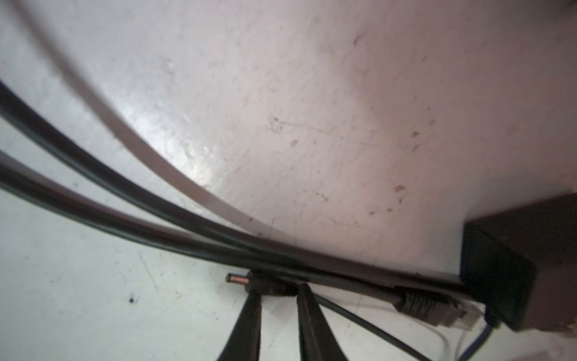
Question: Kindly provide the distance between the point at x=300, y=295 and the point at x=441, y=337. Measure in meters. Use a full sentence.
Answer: The segment joining the point at x=300, y=295 and the point at x=441, y=337 has a length of 0.096 metres.

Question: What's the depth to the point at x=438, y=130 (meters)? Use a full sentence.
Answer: Seen from the camera, the point at x=438, y=130 lies at a depth of 0.075 metres.

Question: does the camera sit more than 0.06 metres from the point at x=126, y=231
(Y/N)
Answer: Y.

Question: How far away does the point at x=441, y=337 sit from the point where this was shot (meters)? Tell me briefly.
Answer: The point at x=441, y=337 is at a depth of 0.114 metres.

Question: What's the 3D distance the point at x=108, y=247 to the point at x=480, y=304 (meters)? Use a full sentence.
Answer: In the real scene, the point at x=108, y=247 and the point at x=480, y=304 are separated by 0.183 metres, point to point.

